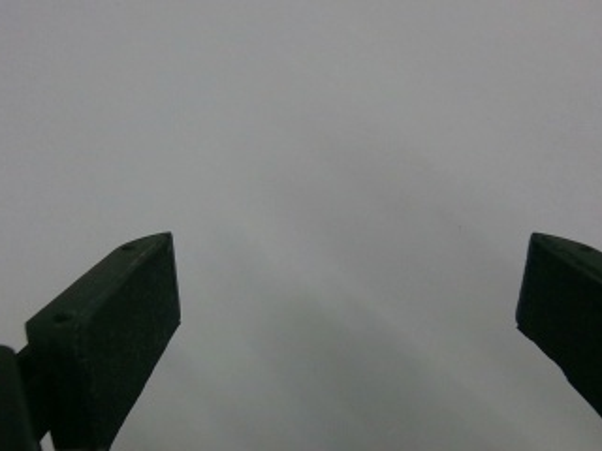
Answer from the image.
the surface at 572,329 distance from viewpoint: 79 mm
the surface at 516,373/the surface at 311,81 closer to camera: the surface at 516,373
the surface at 85,205 depth (from camera): 151 mm
distance from camera to the surface at 243,354: 130 mm
lens-to-surface at 396,55 distance: 220 mm
camera range to the surface at 446,94: 208 mm
